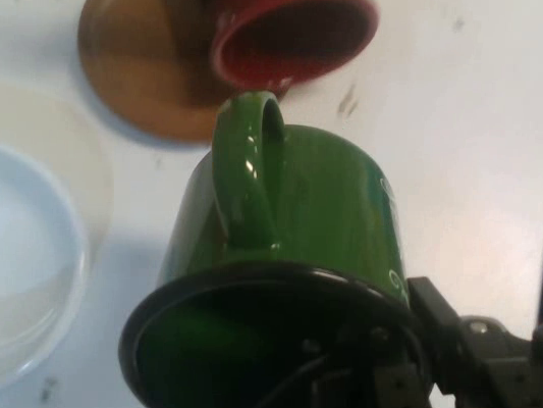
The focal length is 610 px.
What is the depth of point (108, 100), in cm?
41.1
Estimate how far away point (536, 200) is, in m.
0.427
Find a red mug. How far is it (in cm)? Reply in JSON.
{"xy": [291, 22], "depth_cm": 38.7}
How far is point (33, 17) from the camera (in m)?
0.423
